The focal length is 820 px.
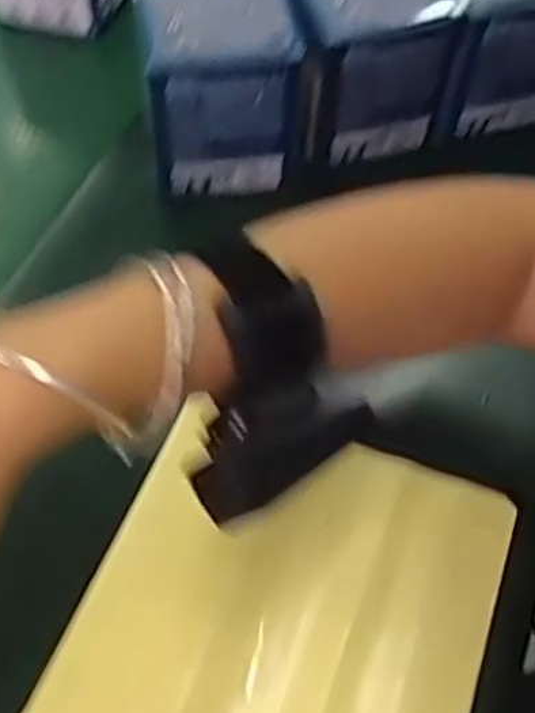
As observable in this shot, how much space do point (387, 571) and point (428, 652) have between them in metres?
0.040

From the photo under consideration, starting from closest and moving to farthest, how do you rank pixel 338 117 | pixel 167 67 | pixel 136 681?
pixel 136 681 < pixel 167 67 < pixel 338 117

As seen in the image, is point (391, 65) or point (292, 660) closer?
point (292, 660)

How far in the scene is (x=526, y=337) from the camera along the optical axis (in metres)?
0.335

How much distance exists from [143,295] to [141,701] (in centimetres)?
18.3

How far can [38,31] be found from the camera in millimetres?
582

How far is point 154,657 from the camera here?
1.140 ft

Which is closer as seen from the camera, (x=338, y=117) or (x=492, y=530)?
(x=492, y=530)

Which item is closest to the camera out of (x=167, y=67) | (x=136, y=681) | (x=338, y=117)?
(x=136, y=681)

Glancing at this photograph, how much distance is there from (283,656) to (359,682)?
1.39 inches

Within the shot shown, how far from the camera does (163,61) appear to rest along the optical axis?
1.380 feet

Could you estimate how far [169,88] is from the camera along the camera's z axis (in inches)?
16.86

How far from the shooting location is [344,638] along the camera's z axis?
35.9 cm

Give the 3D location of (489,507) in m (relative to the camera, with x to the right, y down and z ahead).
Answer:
(0.101, 0.069, 0.369)

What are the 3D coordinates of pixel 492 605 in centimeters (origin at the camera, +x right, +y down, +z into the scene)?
(10.0, 11.2, 36.0)

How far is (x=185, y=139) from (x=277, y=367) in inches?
8.26

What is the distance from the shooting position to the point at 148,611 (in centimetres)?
35.2

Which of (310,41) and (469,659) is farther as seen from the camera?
(310,41)

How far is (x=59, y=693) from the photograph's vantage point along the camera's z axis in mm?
334

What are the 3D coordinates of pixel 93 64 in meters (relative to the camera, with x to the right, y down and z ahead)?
(-0.119, -0.197, 0.574)

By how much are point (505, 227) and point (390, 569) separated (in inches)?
6.16

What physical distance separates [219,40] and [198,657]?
30.6cm

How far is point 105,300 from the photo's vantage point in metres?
0.266
